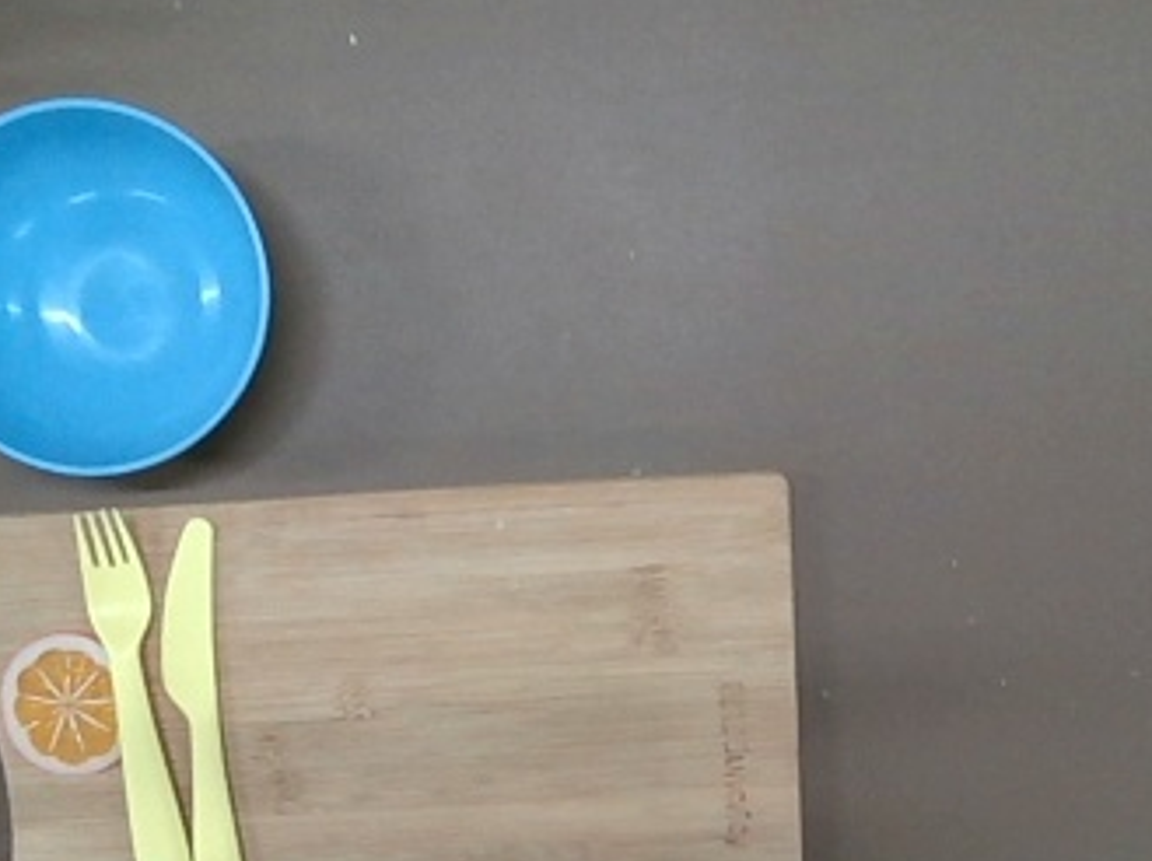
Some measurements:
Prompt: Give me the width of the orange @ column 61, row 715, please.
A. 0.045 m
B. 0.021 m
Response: A

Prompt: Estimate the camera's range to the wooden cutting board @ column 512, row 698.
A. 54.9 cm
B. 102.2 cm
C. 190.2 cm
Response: A

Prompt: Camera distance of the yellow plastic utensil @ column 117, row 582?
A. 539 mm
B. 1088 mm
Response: A

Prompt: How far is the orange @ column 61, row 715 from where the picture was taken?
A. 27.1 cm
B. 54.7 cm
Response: B

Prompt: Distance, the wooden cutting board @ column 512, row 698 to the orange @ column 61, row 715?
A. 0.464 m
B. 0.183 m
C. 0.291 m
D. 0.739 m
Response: B

